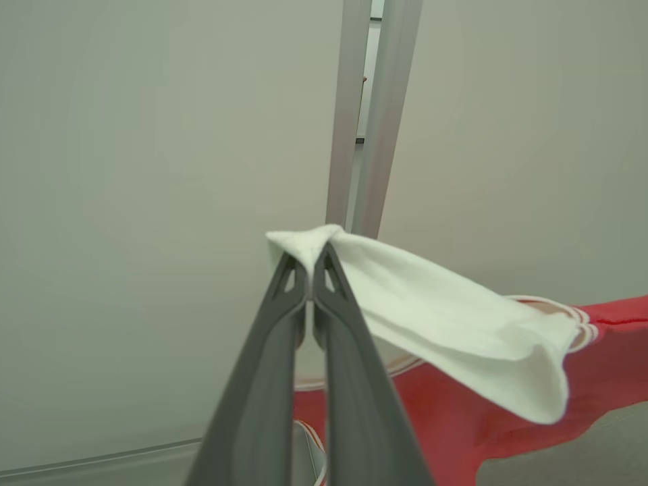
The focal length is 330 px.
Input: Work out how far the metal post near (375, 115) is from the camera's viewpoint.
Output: 15.2 inches
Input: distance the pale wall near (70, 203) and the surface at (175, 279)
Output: 6.1 inches
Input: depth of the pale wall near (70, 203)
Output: 13.8 inches
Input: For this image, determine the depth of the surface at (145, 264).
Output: 16.3 inches
